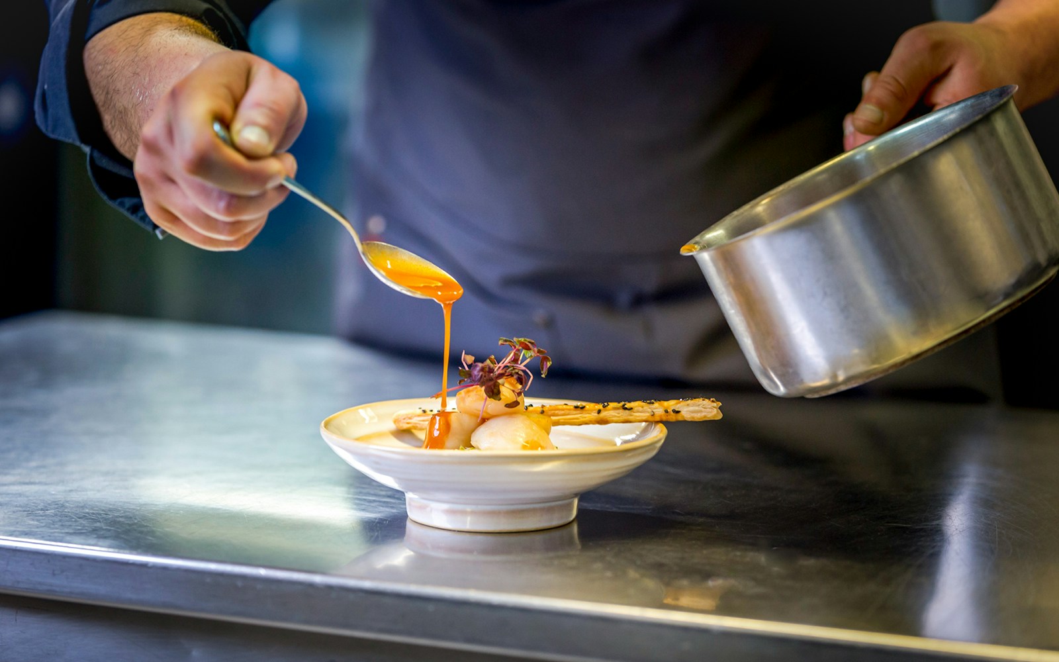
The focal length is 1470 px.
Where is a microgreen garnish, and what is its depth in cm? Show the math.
Pixel: (503, 369)
Opposite edges: (435, 396), (551, 357)
Size in pixels = √((551 - 435)² + (396 - 357)²) = 122 px
Real size ≈ 6.8 cm
Depth = focal length · real size / size in pixels = 1470 · 6.8 / 122 = 81.9 cm
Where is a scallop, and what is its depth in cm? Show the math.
Pixel: (511, 434)
Opposite edges: (471, 433), (551, 439)
Size in pixels = √((551 - 471)² + (439 - 433)²) = 80 px
Real size ≈ 4.2 cm
Depth = focal length · real size / size in pixels = 1470 · 4.2 / 80 = 77.2 cm
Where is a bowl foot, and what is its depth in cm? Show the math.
Pixel: (492, 514)
Opposite edges: (409, 514), (576, 514)
Size in pixels = 576 - 409 = 167 px
Real size ≈ 9.1 cm
Depth = focal length · real size / size in pixels = 1470 · 9.1 / 167 = 80.1 cm
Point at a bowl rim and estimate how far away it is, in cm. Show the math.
Pixel: (485, 455)
Opposite edges: (320, 433), (660, 443)
Size in pixels = √((660 - 320)² + (443 - 433)²) = 340 px
Real size ≈ 17.2 cm
Depth = focal length · real size / size in pixels = 1470 · 17.2 / 340 = 74.4 cm
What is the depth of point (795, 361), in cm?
77.4
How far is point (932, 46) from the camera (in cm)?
100.2
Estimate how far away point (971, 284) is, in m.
0.749
